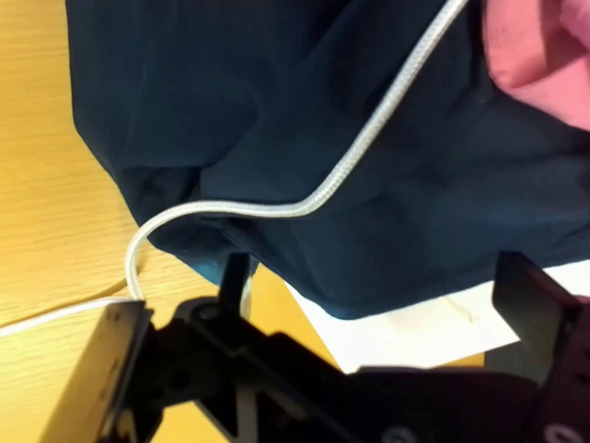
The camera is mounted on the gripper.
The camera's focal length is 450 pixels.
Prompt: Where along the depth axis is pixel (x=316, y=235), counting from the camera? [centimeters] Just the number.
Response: 20.2

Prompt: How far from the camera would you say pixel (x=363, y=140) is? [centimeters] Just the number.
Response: 16.7

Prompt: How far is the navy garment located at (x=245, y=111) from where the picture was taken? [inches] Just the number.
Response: 8.2

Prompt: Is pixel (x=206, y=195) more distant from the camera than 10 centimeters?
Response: yes

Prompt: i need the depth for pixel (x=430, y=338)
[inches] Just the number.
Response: 9.4

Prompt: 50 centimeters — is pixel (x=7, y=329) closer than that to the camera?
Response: yes

